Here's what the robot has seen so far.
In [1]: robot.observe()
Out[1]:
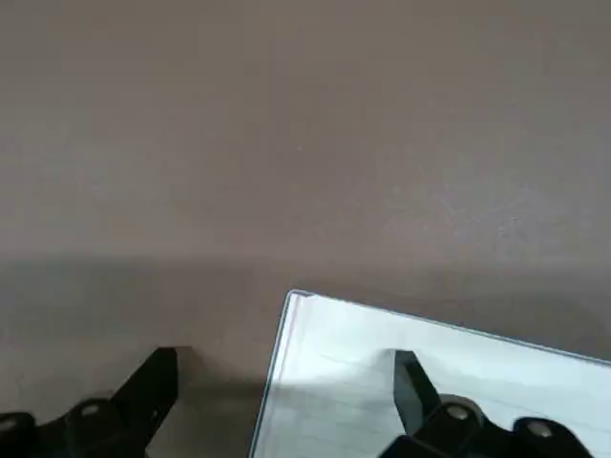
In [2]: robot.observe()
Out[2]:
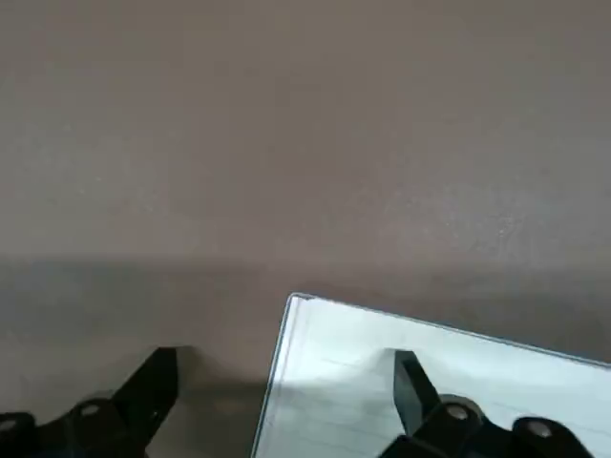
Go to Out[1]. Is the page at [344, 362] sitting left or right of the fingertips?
right
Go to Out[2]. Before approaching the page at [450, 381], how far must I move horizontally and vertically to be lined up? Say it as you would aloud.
six centimetres to the right; zero centimetres down
